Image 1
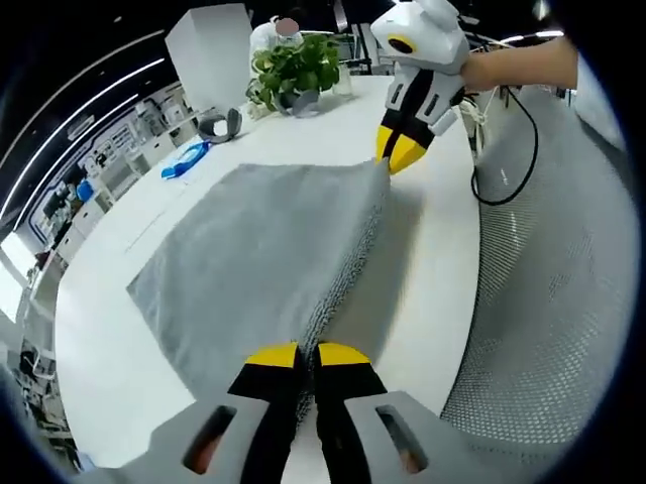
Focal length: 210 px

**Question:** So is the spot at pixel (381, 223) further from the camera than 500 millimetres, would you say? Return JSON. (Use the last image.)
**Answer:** {"estimate": false}

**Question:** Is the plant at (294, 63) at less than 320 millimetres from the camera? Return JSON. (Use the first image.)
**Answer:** {"estimate": false}

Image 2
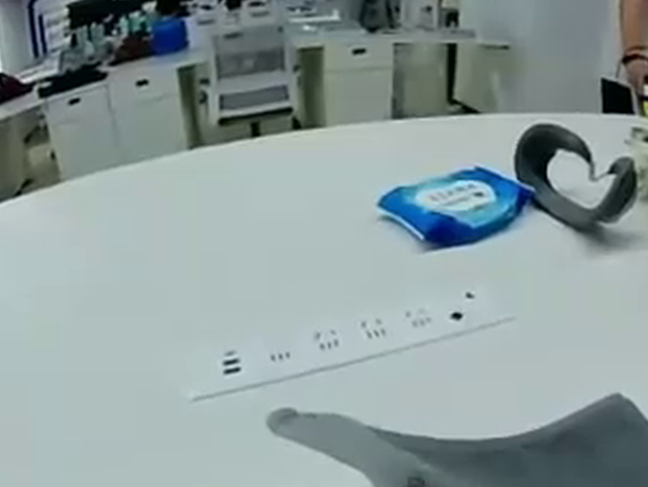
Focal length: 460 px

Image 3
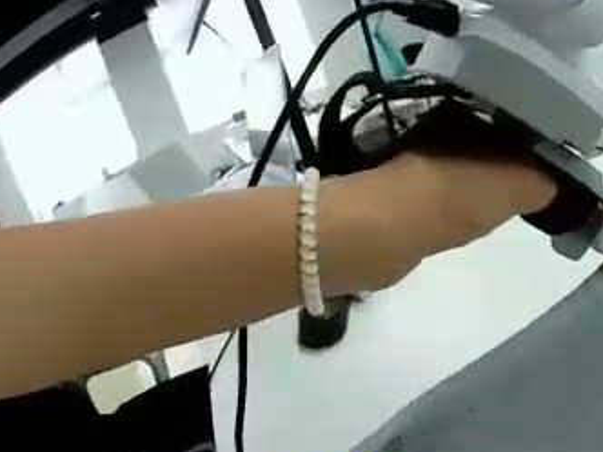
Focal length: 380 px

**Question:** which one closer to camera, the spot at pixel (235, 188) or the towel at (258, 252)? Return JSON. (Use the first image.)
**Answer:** {"estimate": "towel at (258, 252)"}

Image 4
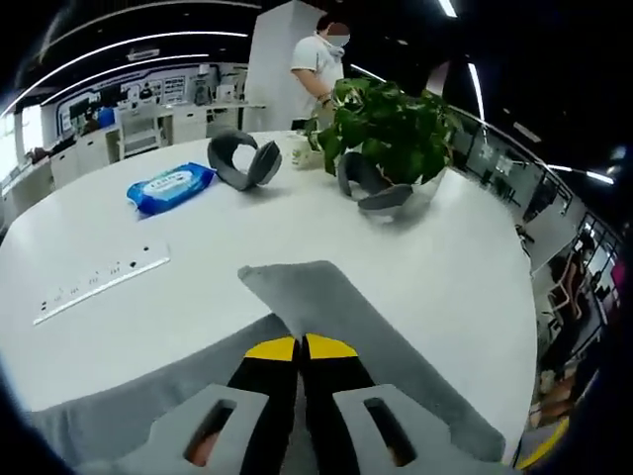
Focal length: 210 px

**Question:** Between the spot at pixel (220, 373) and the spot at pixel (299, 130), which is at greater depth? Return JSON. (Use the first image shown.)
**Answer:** {"estimate": "spot at pixel (299, 130)"}

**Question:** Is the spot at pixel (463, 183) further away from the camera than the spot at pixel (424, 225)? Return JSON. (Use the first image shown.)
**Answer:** {"estimate": true}

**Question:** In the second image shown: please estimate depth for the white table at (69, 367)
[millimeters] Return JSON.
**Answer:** {"estimate_mm": 370}

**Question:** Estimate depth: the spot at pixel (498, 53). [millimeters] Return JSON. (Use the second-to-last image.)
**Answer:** {"estimate_mm": 105}

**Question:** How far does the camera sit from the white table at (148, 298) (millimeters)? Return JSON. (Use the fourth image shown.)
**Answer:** {"estimate_mm": 179}

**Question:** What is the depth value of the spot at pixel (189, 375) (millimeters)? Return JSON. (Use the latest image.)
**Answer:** {"estimate_mm": 132}

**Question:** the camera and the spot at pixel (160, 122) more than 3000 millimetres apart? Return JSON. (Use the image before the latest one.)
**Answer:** {"estimate": true}

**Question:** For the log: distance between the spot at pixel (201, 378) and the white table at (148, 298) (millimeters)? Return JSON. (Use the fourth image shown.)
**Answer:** {"estimate_mm": 112}

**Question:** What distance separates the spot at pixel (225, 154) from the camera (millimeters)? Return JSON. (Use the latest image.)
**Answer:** {"estimate_mm": 414}

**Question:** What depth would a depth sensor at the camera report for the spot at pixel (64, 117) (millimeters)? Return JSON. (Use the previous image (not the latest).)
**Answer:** {"estimate_mm": 3895}

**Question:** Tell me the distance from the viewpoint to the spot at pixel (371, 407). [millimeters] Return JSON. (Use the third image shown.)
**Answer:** {"estimate_mm": 327}

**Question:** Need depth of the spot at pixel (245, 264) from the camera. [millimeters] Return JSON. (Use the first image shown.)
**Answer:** {"estimate_mm": 230}

